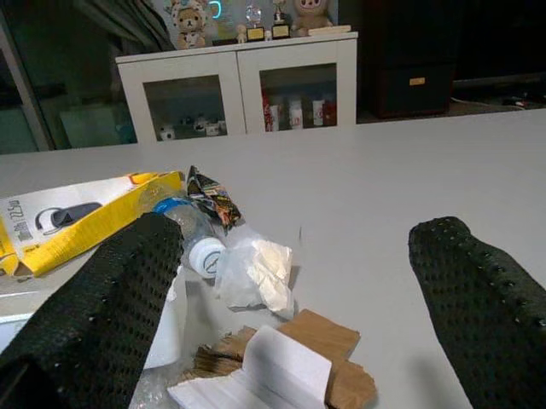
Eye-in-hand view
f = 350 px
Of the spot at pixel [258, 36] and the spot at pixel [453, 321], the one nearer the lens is the spot at pixel [453, 321].
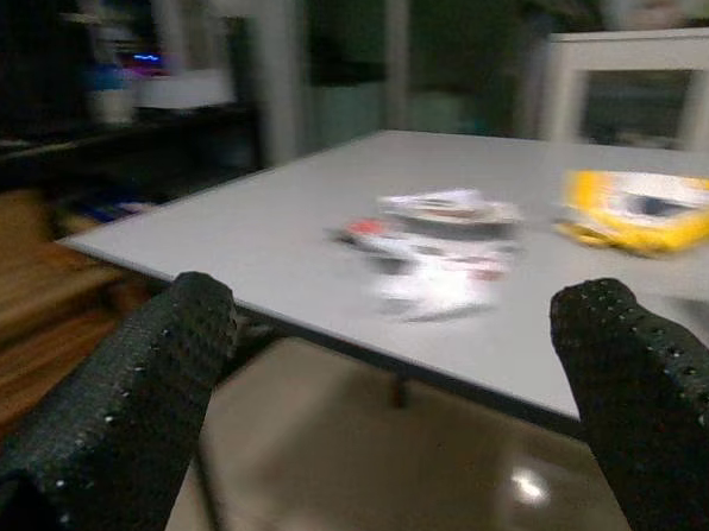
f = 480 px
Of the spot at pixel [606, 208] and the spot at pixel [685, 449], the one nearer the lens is the spot at pixel [685, 449].
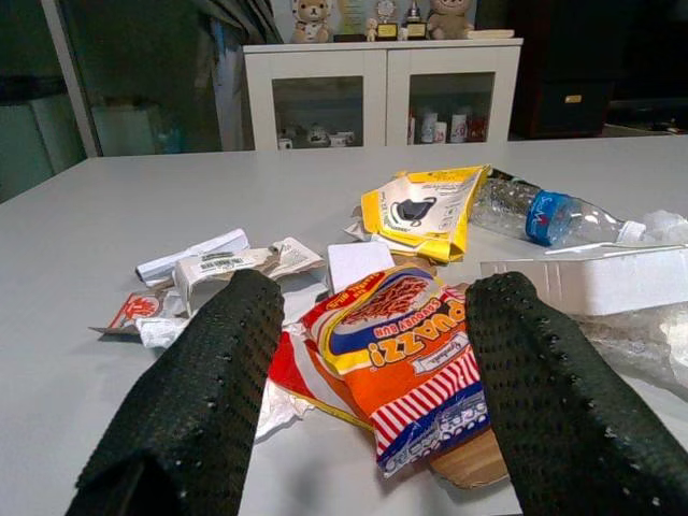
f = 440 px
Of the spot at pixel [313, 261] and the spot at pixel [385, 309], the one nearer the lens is the spot at pixel [385, 309].
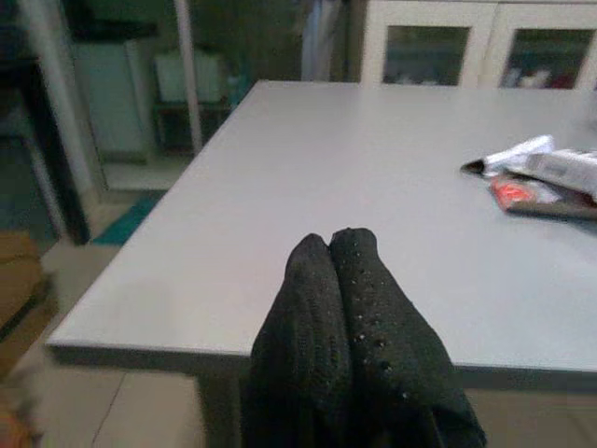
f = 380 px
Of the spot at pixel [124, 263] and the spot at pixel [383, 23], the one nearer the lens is the spot at pixel [124, 263].
